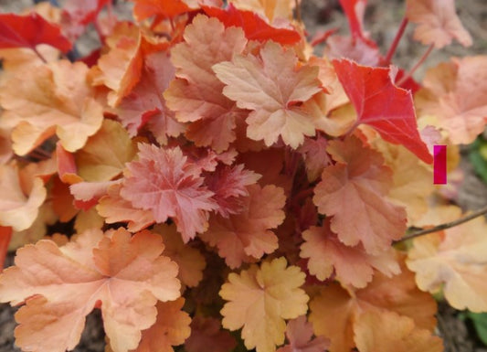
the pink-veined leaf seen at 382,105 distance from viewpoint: 18.2 inches
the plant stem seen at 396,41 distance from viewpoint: 23.3 inches
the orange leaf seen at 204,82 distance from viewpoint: 18.4 inches
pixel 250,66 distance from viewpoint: 17.6 inches
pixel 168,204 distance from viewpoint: 16.9 inches
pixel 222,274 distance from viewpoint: 20.2 inches
